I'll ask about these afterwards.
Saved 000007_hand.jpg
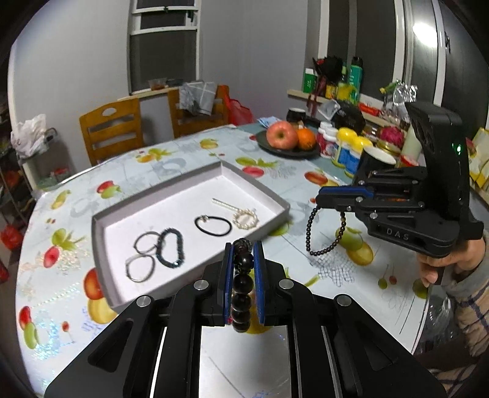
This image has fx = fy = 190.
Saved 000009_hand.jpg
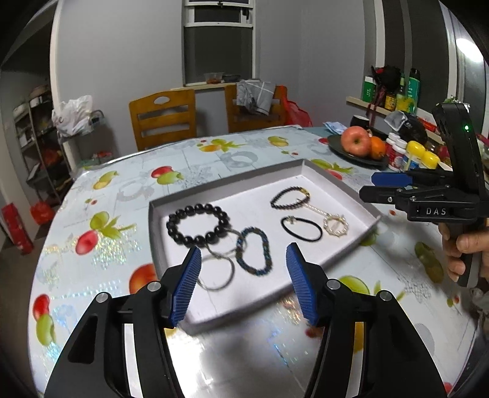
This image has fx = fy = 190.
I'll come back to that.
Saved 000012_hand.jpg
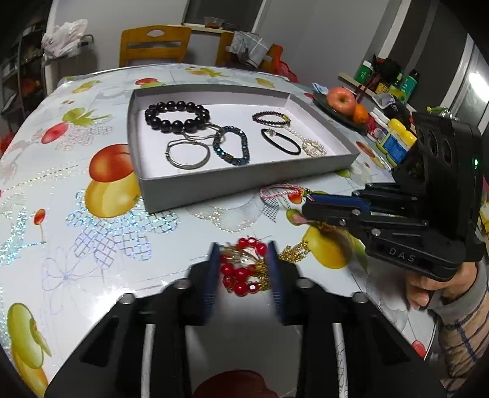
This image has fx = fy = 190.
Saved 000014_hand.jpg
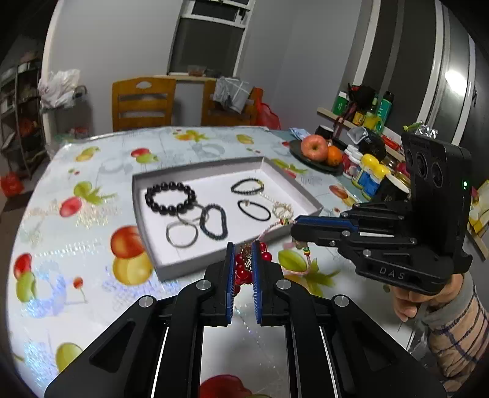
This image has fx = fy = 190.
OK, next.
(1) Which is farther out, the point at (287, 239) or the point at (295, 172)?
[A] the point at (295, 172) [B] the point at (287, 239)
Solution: A
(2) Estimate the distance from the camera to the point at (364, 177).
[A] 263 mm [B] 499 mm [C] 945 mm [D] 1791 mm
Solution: B
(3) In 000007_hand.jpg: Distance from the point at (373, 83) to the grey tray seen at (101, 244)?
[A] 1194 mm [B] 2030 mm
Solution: A
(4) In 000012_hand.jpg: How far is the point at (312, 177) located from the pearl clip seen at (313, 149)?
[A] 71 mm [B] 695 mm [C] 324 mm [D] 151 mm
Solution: A
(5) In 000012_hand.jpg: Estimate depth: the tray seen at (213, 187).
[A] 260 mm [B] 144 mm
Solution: B
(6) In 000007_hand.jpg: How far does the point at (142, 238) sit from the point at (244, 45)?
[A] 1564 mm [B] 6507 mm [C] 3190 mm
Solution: A
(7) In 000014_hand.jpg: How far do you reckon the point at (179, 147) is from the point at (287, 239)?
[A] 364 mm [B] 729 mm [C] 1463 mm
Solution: A
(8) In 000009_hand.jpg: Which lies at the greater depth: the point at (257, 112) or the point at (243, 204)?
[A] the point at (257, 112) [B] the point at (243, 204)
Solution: A
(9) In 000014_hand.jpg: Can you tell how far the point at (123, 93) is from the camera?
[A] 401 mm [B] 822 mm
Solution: B
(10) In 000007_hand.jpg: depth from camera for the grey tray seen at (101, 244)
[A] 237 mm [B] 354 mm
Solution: A
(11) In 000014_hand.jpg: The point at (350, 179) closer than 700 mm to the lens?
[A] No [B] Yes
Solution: B
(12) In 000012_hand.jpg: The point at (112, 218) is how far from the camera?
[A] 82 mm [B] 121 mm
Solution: B
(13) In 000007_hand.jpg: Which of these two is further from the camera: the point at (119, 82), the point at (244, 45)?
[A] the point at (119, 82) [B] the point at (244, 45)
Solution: B
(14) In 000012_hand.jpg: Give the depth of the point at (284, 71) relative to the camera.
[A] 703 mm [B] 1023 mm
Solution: B
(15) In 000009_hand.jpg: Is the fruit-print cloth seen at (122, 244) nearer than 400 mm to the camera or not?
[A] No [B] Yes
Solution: B
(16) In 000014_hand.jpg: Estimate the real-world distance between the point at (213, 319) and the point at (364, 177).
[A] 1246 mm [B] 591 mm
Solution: B
